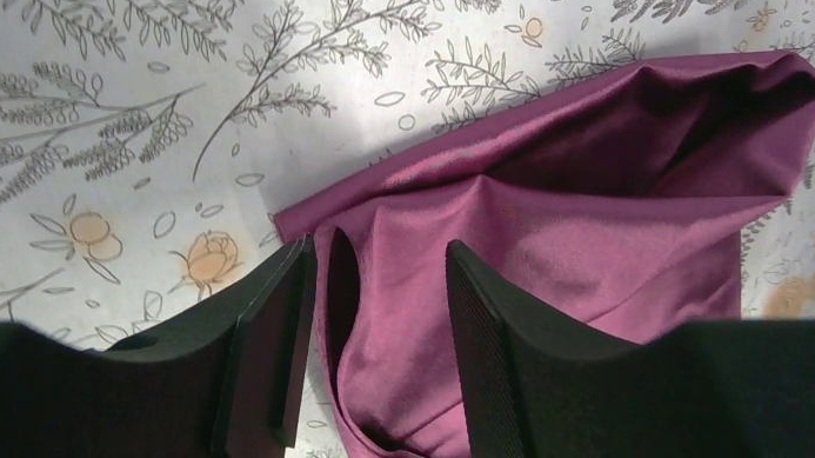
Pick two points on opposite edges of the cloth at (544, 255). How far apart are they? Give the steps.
Physical size ≈ 22.2 cm
Opposite edges: (321, 353), (812, 140)
Size in the image = √((812 − 321)² + (353 − 140)²) = 535 px
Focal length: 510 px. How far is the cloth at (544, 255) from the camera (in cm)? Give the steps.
Depth = focal length × physical size ÷ size in the image = 510 × 22.2 ÷ 535 = 21.2 cm
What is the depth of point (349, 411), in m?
0.21
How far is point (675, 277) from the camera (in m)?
0.26
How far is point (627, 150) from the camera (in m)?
0.22
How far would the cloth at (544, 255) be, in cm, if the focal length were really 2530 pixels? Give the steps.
Depth = focal length × physical size ÷ size in the image = 2530 × 22.2 ÷ 535 = 105.0 cm
